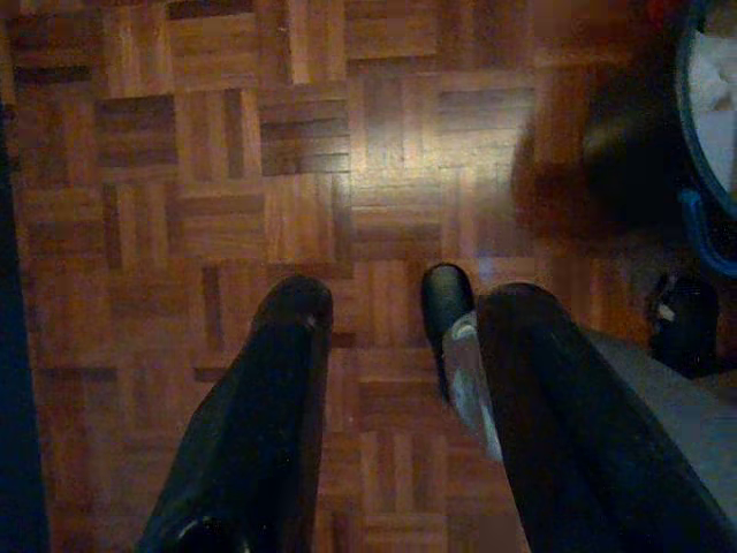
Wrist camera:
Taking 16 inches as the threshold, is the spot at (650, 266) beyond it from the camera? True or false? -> True.
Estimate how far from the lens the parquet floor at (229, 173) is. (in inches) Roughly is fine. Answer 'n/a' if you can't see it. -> 26 inches.
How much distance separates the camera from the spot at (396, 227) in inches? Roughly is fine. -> 26 inches.
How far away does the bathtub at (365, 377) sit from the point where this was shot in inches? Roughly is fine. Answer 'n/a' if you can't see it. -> n/a
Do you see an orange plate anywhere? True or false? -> False.
